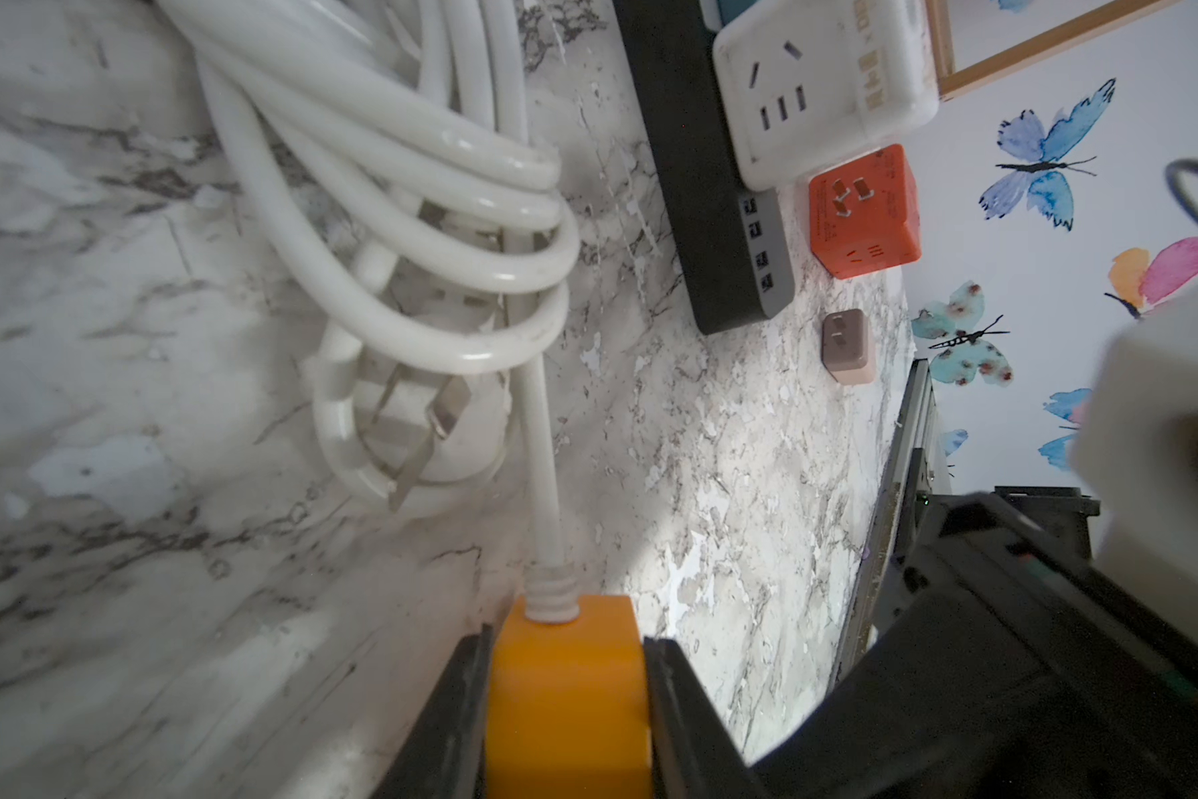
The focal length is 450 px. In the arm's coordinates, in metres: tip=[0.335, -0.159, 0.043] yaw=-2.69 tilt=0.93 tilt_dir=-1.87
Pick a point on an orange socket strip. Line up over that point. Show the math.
Orange socket strip: at (567, 690)
Where the gripper would land: (478, 623)
Gap right in the image ≈ -0.013 m (measured in the arm's xy plane; from this camera angle, the point appears right of the landing spot)
Gap up in the image ≈ 0.002 m
Image right, in the arm's axes = (cos(yaw), sin(yaw)) = (cos(-2.69), sin(-2.69)) = (-0.900, -0.436)
Image up, in the arm's axes = (-sin(yaw), cos(yaw)) = (0.436, -0.900)
Move = gap right × image right + gap up × image up = -0.013 × (-0.900, -0.436) + 0.002 × (0.436, -0.900) = (0.013, 0.004) m
Target = tip + move = (0.335, -0.159) + (0.013, 0.004) = (0.348, -0.155) m
Length of the move = √(0.013² + 0.004²) = 0.014 m
Lined up before moving (within 0.02 m)? 0.014 < 0.02, so yes
